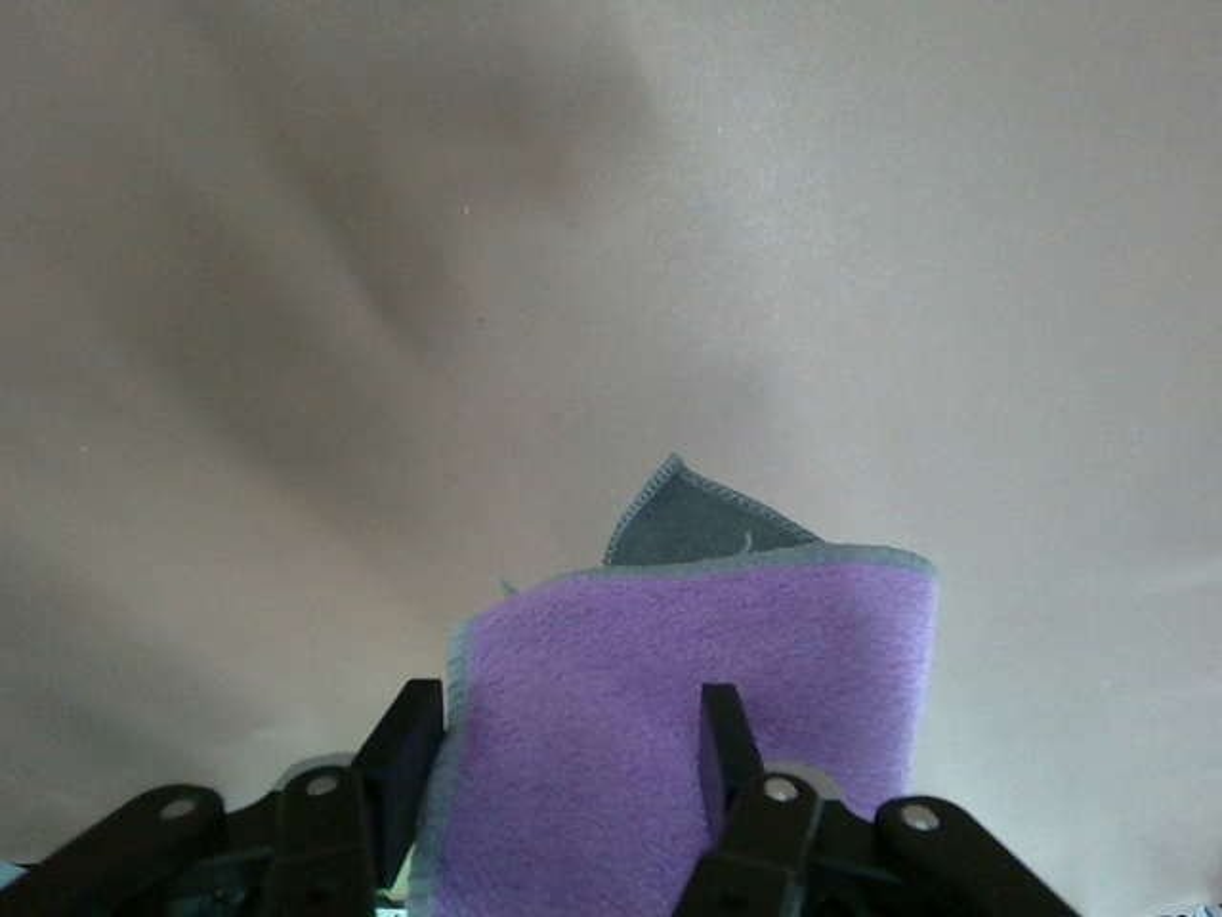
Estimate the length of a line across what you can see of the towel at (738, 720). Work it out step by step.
Physical size ≈ 11.9 cm
Endpoints: (449, 670), (912, 751)
Apparent size = √((912 − 449)² + (751 − 670)²) = 470 px
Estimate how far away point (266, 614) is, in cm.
47.2
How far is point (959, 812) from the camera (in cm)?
10.8
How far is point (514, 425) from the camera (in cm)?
39.1
